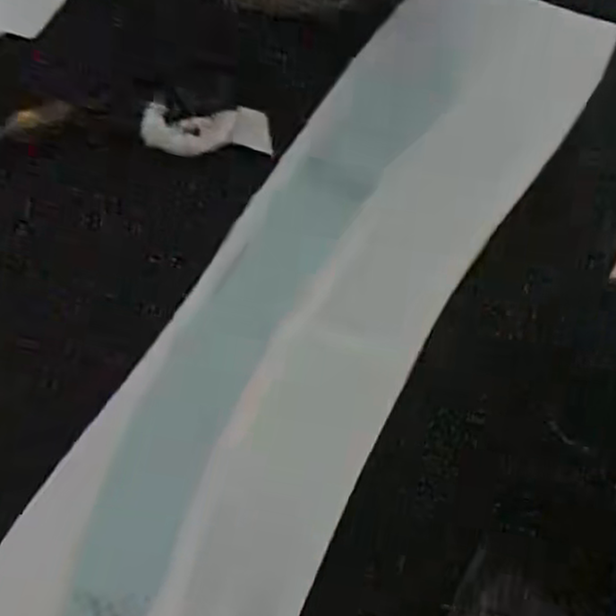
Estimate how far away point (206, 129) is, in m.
0.458
